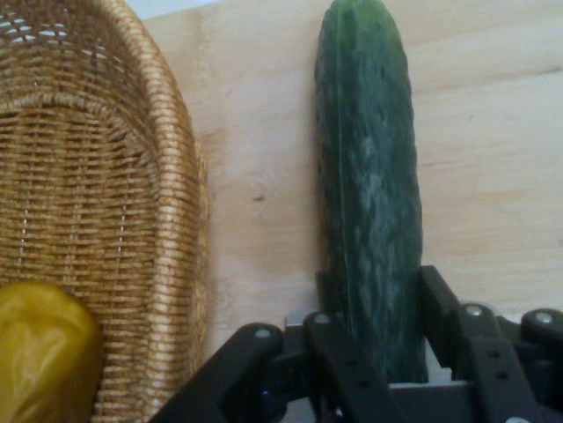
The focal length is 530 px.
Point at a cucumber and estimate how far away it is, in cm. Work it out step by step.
Location: (364, 103)
Endpoints: (322, 194), (418, 188)
Apparent size = √((418 − 322)² + (194 − 188)²) = 96 px
Actual size ≈ 3.6 cm
Distance from the camera = focal length × actual size ÷ apparent size = 530 × 3.6 ÷ 96 = 19.9 cm
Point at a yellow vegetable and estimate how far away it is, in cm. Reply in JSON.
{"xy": [49, 334], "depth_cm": 20.9}
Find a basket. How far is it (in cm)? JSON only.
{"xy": [104, 203], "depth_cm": 26.0}
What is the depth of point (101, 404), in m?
0.237
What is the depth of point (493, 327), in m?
0.130
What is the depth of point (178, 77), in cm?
26.7
